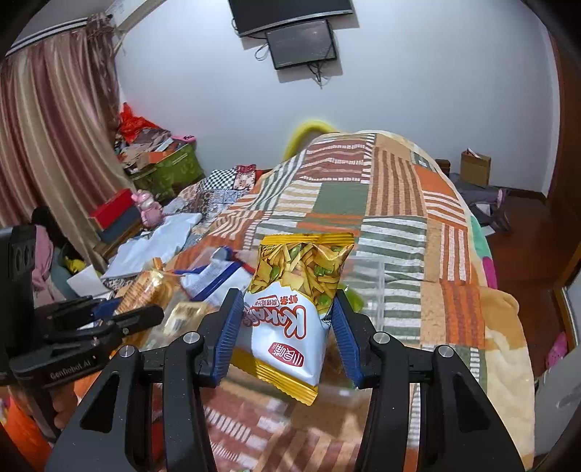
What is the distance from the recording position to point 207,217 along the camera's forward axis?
1.00 m

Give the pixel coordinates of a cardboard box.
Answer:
(474, 167)

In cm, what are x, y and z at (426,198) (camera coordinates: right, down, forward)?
(29.4, -8.9, 39.2)

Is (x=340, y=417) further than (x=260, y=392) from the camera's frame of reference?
No

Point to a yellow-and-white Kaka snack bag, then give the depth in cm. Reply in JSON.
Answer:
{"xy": [294, 309], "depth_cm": 10.3}

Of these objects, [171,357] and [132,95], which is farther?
[132,95]

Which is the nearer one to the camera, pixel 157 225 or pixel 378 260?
pixel 378 260

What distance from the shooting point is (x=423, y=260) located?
0.32 meters

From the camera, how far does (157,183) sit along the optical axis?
1418mm

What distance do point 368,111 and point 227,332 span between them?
1.51m

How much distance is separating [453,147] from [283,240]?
166.2 centimetres

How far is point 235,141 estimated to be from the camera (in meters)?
1.58

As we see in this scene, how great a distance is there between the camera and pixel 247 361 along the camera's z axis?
0.350 ft

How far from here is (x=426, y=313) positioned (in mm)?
231

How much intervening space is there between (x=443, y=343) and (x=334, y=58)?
1411 millimetres

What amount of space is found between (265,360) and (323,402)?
14.2 cm

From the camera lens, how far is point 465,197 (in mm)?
987

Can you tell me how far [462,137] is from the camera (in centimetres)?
104.9

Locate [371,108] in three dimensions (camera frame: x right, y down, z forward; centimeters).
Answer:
(55.2, -84.4, 116.8)
